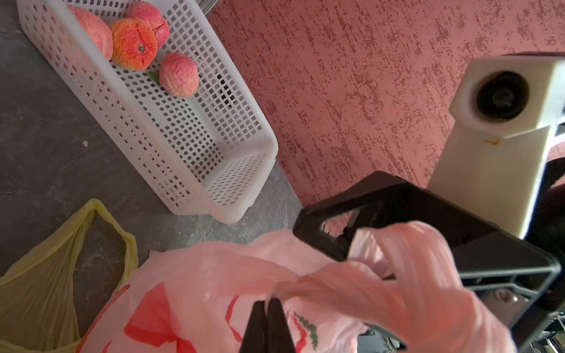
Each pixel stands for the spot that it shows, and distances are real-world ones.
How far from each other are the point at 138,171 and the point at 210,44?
0.832 feet

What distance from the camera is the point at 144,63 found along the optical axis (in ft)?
1.090

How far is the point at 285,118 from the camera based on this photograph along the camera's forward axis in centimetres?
73.3

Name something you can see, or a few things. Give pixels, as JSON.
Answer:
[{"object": "white mesh basket", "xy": [242, 174]}]

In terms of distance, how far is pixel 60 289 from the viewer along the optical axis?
19.6 centimetres

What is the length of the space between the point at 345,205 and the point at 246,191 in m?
0.217

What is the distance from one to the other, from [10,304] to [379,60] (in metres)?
0.736

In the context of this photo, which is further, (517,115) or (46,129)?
(46,129)

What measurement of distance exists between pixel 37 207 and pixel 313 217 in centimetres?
26.4

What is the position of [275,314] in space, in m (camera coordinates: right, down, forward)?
(-0.003, 0.046, 0.083)

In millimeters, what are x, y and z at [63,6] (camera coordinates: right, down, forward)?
(-192, -140, 193)

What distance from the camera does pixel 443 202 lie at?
5.55 inches

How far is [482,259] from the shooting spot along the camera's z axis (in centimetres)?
10.2

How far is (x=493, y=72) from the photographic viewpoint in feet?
0.403

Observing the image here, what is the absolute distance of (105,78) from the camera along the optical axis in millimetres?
206

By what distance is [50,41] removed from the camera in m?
0.230

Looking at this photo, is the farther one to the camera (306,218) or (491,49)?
(491,49)

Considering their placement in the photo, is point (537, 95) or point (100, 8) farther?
point (100, 8)
